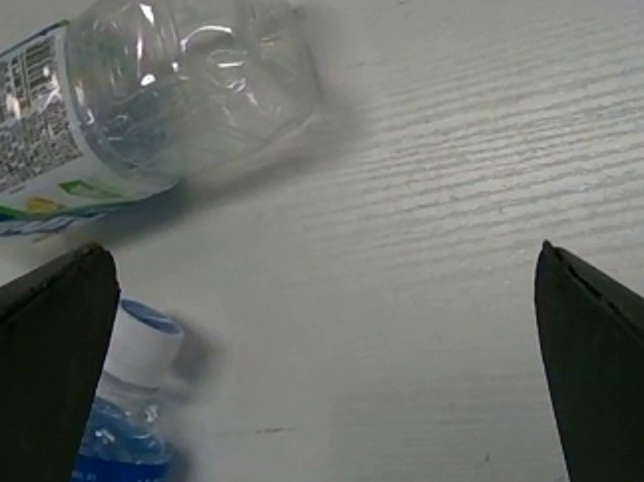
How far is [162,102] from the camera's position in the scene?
0.855 feet

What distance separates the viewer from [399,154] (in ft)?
0.93

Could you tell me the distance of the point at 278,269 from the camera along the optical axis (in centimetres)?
30.1

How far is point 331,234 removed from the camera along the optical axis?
0.961 feet

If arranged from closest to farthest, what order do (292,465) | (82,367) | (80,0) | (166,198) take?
(82,367), (292,465), (166,198), (80,0)

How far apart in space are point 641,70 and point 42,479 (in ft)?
0.71

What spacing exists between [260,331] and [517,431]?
10.2 cm

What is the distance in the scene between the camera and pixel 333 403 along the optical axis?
28.8 centimetres

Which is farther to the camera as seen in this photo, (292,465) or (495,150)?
(292,465)

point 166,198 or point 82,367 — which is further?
point 166,198

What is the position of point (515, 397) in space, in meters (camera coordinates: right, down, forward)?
(0.064, 0.052, 0.261)

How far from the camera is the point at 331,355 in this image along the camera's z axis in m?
0.29

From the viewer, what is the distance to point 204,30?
0.25m

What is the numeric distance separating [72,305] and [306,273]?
171mm

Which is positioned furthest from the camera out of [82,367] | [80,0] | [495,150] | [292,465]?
[80,0]

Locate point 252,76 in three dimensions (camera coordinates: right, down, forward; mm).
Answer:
(-23, -56, 262)

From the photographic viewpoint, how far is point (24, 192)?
0.28m

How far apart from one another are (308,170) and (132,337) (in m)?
0.09

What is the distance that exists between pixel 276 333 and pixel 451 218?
0.263ft

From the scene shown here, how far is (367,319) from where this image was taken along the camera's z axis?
0.28m

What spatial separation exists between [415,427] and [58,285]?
0.583 ft

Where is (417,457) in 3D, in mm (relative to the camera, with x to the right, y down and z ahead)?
(33, 74, 273)

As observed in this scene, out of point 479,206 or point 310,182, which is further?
point 310,182
